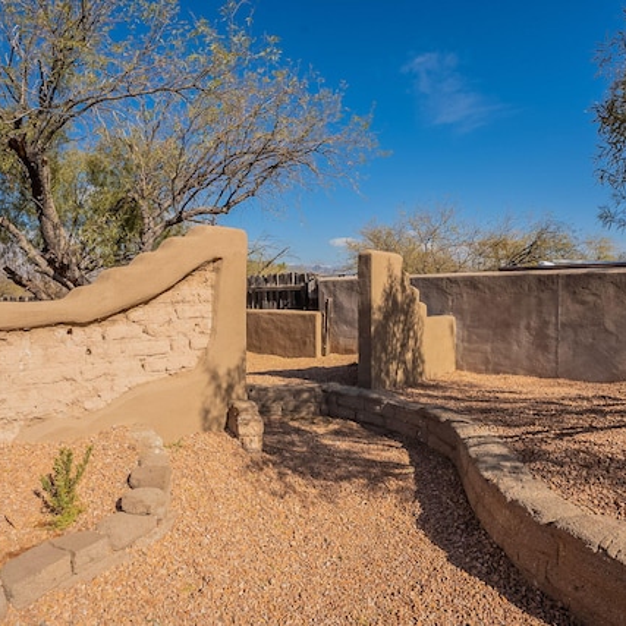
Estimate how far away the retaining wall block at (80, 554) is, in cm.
284.6
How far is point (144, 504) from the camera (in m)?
3.322
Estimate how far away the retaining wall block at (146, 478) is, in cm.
364.5
